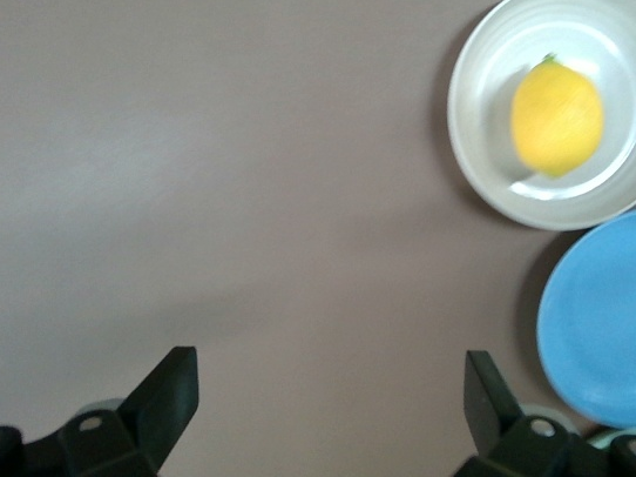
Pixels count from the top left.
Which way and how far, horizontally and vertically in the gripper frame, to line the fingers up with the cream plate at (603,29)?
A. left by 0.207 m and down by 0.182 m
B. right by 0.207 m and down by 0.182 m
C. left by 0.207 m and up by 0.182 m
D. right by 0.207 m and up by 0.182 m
D. right by 0.207 m and up by 0.182 m
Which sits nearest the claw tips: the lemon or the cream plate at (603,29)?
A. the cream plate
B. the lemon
B. the lemon
